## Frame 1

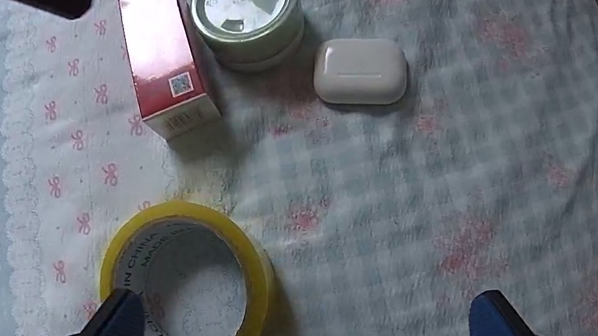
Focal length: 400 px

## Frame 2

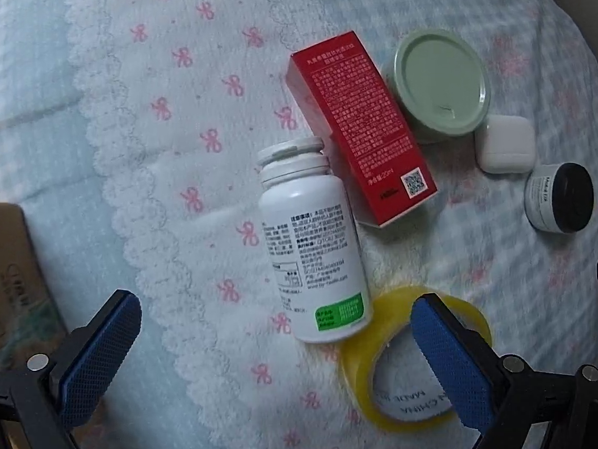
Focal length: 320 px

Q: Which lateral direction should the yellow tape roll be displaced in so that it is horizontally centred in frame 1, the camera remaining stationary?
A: right
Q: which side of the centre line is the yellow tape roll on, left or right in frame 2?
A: right
